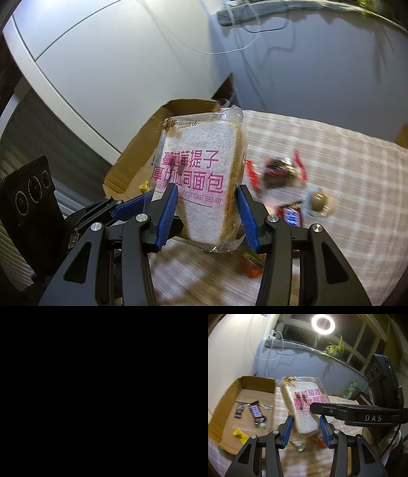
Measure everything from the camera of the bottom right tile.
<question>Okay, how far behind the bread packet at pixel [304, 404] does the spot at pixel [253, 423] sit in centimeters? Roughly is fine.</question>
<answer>The extra depth of the spot at pixel [253, 423] over the bread packet at pixel [304, 404] is 4 cm.</answer>
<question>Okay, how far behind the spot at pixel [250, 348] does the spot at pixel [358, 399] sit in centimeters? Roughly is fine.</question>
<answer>The extra depth of the spot at pixel [358, 399] over the spot at pixel [250, 348] is 52 cm.</answer>
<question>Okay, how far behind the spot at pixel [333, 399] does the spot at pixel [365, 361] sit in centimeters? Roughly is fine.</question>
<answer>The extra depth of the spot at pixel [365, 361] over the spot at pixel [333, 399] is 108 cm.</answer>
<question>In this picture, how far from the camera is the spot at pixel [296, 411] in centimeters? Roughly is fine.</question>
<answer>The depth at the spot at pixel [296, 411] is 12 cm.</answer>
